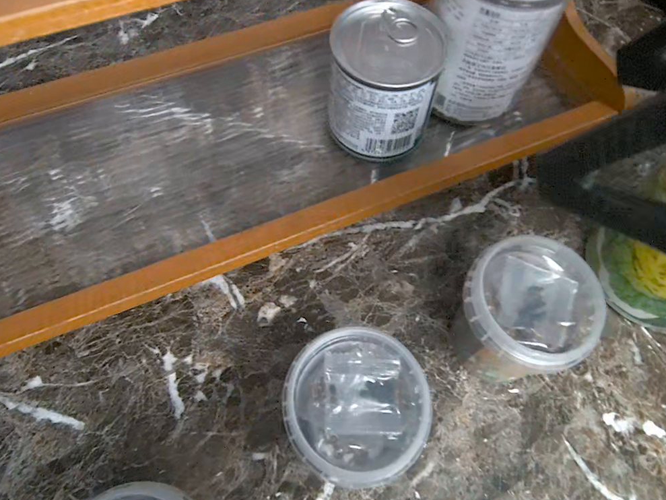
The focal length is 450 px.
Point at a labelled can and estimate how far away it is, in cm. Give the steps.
Position in the image: (387, 38)
Endpoints: (330, 77), (437, 79)
Size in the image = sqrt((437 - 330)^2 + (79 - 77)^2) = 107 px
True size ≈ 6.5 cm
Distance from the camera = focal length * true size / size in the image = 450 * 6.5 / 107 = 27.3 cm
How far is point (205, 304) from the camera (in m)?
0.296
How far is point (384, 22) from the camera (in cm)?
28.9
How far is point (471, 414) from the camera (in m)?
0.272
